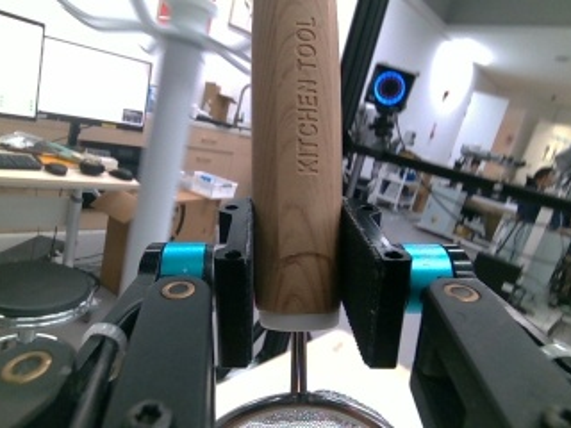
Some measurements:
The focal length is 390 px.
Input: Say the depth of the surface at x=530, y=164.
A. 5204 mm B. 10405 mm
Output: A
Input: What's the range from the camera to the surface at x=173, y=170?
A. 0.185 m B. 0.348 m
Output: A
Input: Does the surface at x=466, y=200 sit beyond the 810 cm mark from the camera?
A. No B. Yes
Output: A
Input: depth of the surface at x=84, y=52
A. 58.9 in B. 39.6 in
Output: A
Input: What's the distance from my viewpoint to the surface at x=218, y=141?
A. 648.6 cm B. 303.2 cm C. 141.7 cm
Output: B
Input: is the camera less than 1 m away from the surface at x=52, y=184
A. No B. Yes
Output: A
